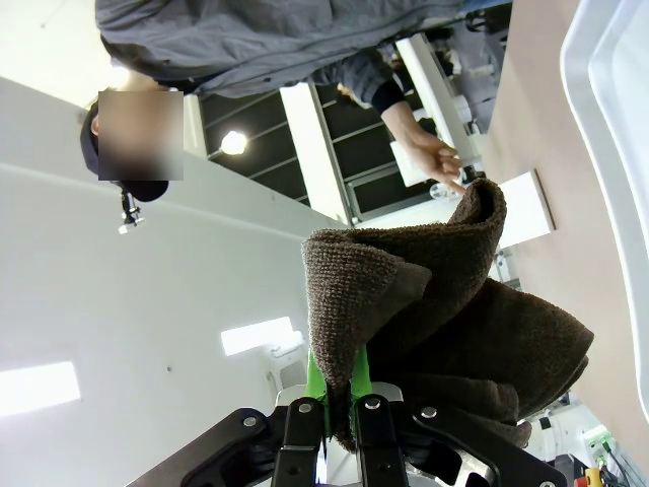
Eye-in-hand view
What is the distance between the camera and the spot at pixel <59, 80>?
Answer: 7.7 ft
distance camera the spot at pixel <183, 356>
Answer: 6.9 ft
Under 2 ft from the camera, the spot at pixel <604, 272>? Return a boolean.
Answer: True
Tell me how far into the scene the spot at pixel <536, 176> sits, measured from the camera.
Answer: 1.8 ft
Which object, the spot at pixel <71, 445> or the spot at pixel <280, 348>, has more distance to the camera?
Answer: The spot at pixel <280, 348>
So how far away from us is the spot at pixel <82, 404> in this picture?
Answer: 4.5 ft
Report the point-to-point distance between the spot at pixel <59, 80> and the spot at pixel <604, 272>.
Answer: 11.9 ft
